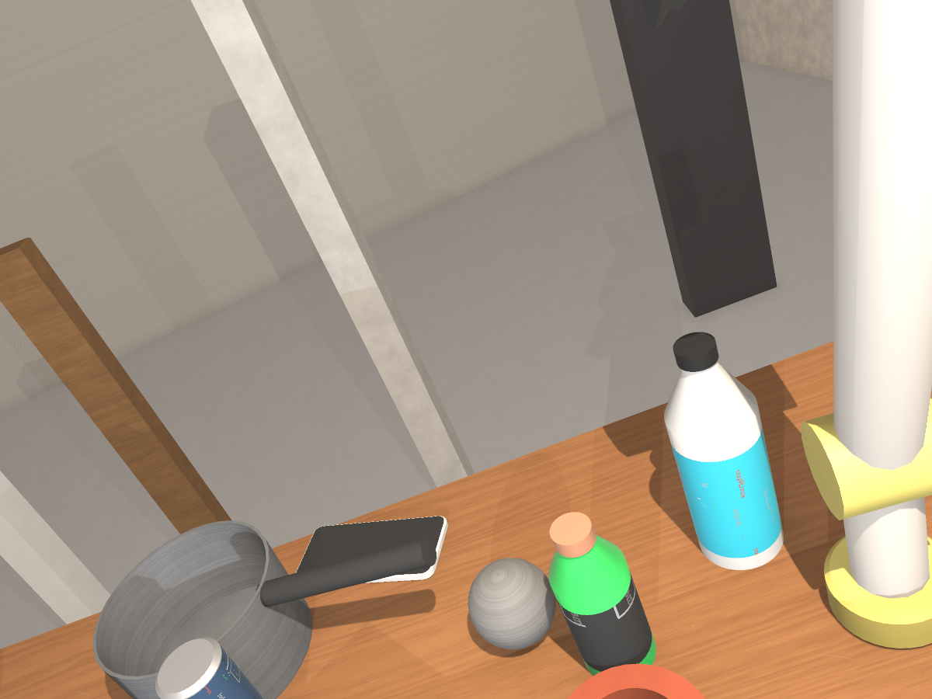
The pot near x=216, y=594 has a depth from the camera of 844 mm.
The estimated distance from the pot near x=216, y=594 to the ball near x=512, y=603 is 361 mm.
Along the camera's viewing axis, the ball near x=512, y=603 is 640 mm out.
